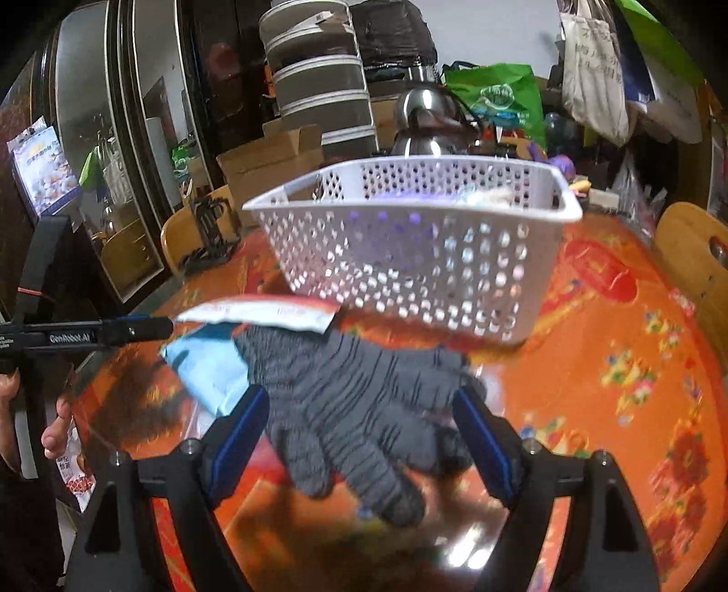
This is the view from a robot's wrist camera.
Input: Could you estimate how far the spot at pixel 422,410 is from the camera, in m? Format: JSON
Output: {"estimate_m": 0.167}
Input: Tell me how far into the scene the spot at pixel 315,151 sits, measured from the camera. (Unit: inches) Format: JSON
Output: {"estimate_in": 20.9}
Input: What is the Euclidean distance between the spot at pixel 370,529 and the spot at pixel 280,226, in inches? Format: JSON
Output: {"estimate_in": 10.0}
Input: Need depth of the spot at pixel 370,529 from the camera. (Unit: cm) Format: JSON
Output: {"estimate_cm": 12.9}
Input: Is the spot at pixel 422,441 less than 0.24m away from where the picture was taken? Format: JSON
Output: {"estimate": true}
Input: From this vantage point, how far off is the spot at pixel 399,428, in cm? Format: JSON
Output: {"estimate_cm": 15.9}
